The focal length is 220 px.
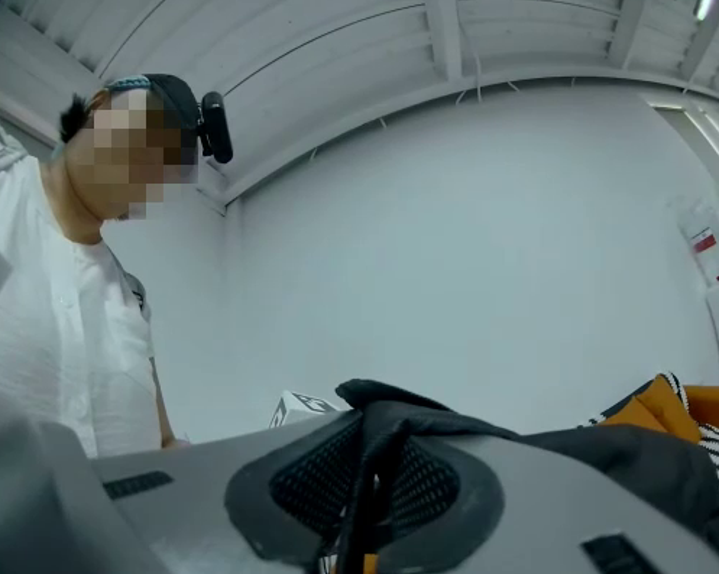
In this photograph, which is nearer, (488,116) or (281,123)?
(488,116)

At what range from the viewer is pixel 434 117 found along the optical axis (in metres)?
1.229

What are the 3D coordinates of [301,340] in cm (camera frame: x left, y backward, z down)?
(30.2, -110.1, 27.6)

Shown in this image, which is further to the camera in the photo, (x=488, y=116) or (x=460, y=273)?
(x=488, y=116)

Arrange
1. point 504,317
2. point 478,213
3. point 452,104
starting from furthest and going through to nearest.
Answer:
1. point 452,104
2. point 478,213
3. point 504,317

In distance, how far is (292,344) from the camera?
3.645ft

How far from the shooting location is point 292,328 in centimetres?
114.1

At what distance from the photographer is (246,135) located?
129.8 centimetres

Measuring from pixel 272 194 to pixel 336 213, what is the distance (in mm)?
638

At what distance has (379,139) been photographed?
4.362 ft

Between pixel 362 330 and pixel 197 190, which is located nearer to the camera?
pixel 362 330

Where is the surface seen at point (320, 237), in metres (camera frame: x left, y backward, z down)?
(0.228, -1.252, -0.286)

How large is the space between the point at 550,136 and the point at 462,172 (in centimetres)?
69.0

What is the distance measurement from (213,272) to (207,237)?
0.832ft

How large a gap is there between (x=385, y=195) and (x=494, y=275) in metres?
0.717

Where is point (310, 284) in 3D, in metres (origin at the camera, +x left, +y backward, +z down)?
(0.269, -1.184, -0.016)

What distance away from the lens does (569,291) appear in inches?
28.30

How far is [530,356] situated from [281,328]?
1.216 meters

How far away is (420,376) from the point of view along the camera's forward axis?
0.857m

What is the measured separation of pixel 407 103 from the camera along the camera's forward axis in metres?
1.182

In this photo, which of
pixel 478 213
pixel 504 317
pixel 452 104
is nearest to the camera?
pixel 504 317

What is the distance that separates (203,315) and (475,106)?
7.357ft

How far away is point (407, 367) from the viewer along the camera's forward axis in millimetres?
887
